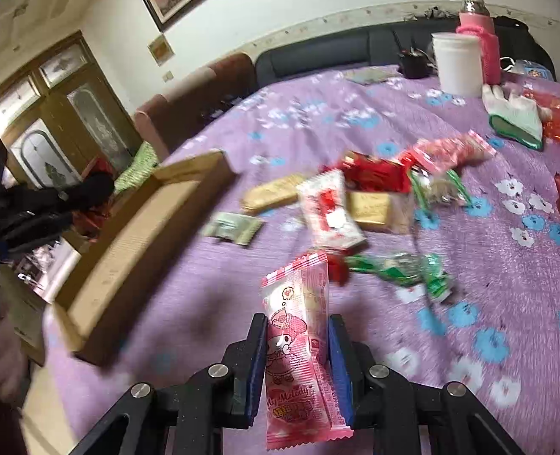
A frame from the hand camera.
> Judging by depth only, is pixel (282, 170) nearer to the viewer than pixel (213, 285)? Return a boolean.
false
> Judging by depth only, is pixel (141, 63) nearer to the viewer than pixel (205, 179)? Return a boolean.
false
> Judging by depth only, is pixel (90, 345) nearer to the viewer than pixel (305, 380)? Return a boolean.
false
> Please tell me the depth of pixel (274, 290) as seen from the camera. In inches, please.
4.8 in
